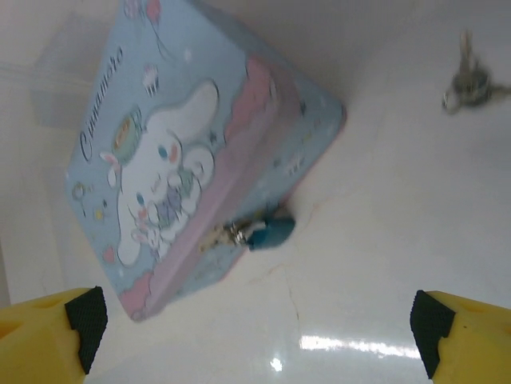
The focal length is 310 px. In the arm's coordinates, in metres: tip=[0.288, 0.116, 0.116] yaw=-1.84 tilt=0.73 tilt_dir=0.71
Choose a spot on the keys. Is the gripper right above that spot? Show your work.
Keys: at (467, 84)
Where the gripper would land: (369, 238)
Error right in the picture ≈ 0.042 m
Error up in the picture ≈ 0.079 m
Picture right, in the arm's axes = (cos(yaw), sin(yaw)) = (cos(-1.84), sin(-1.84)) = (-0.266, -0.964)
Picture up, in the arm's axes = (-sin(yaw), cos(yaw)) = (0.964, -0.266)
Move = error right · picture right + error up · picture up = 0.042 · (-0.266, -0.964) + 0.079 · (0.964, -0.266) = (0.065, -0.062) m
Goal = tip + move = (0.288, 0.116) + (0.065, -0.062) = (0.353, 0.054) m
Length of the move = √(0.065² + (-0.062)²) = 0.090 m
Lined up (within 0.02 m)? 0.090 ≥ 0.02, so no
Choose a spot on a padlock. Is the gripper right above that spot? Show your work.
Padlock: at (271, 230)
Where the gripper would land: (369, 238)
Error right in the picture ≈ -0.050 m
Error up in the picture ≈ 0.002 m
Picture right, in the arm's axes = (cos(yaw), sin(yaw)) = (cos(-1.84), sin(-1.84)) = (-0.266, -0.964)
Picture up, in the arm's axes = (-sin(yaw), cos(yaw)) = (0.964, -0.266)
Move = error right · picture right + error up · picture up = -0.050 · (-0.266, -0.964) + 0.002 · (0.964, -0.266) = (0.015, 0.048) m
Goal = tip + move = (0.288, 0.116) + (0.015, 0.048) = (0.303, 0.164) m
Length of the move = √(0.015² + 0.048²) = 0.050 m
Lined up (within 0.02 m)? 0.050 ≥ 0.02, so no
